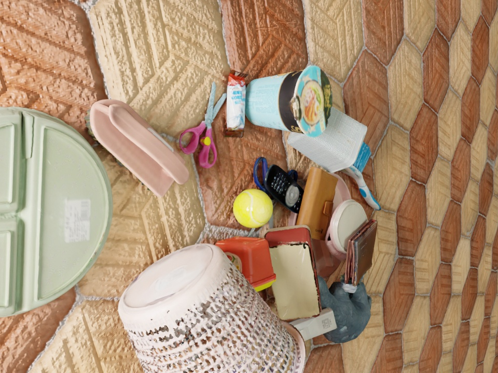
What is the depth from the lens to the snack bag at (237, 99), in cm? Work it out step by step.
Edges: (237, 71), (234, 137)
Real size across the view: about 10.4 cm
Apparent size = sqrt((237 - 234)^2 + (137 - 71)^2) = 66 px
Focal length: about 480 px
Distance from the camera = focal length * real size / apparent size = 480 * 10.4 / 66 = 75.6 cm
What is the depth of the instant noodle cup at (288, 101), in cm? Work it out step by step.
Edges: (245, 101), (332, 101)
Real size across the view: about 14.1 cm
Apparent size = 332 - 245 = 87 px
Distance from the camera = focal length * real size / apparent size = 480 * 14.1 / 87 = 77.8 cm
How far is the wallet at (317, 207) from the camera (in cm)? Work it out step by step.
Edges: (328, 172), (311, 237)
Real size across the view: about 13.0 cm
Apparent size = sqrt((328 - 311)^2 + (237 - 172)^2) = 67 px
Distance from the camera = focal length * real size / apparent size = 480 * 13.0 / 67 = 93.1 cm
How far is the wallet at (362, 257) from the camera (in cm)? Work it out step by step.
Edges: (364, 223), (355, 287)
Real size across the view: about 13.2 cm
Apparent size = sqrt((364 - 355)^2 + (287 - 223)^2) = 65 px
Distance from the camera = focal length * real size / apparent size = 480 * 13.2 / 65 = 97.5 cm
